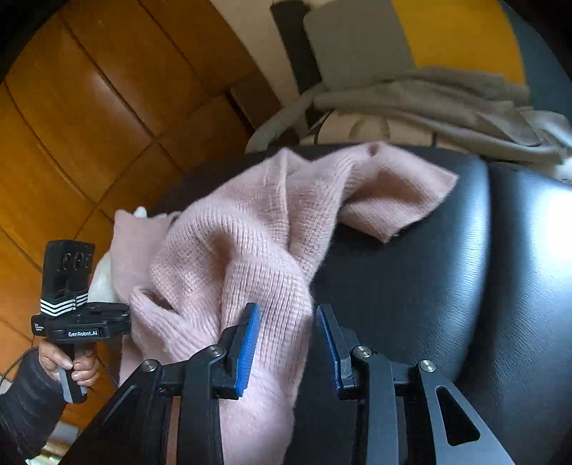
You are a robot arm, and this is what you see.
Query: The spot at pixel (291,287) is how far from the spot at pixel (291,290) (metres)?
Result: I get 0.002 m.
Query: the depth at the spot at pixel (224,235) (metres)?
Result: It's 0.135 m away.
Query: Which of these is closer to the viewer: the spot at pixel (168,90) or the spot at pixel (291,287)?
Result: The spot at pixel (291,287), I think.
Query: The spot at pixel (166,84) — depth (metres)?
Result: The camera is 0.651 m from the spot at pixel (166,84).
